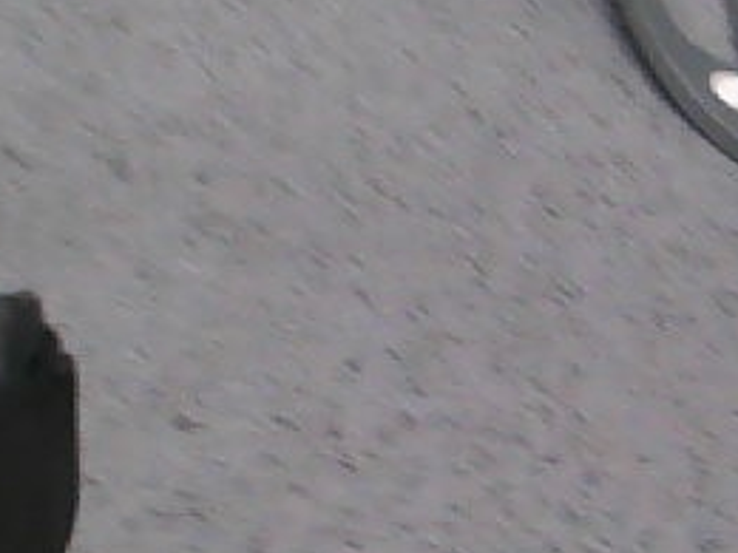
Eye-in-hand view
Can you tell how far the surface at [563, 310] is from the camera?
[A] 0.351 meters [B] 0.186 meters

[A]

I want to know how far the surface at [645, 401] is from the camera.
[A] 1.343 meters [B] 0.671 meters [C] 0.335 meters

[C]

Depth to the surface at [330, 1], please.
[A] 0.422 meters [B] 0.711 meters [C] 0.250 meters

[A]

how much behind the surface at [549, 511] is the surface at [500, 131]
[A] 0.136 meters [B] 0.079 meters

[B]

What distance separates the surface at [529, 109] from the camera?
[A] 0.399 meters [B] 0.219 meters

[A]

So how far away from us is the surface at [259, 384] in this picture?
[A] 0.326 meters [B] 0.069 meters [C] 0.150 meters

[A]

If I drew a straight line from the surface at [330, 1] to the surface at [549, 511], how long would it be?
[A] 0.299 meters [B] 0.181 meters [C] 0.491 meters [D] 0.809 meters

[B]

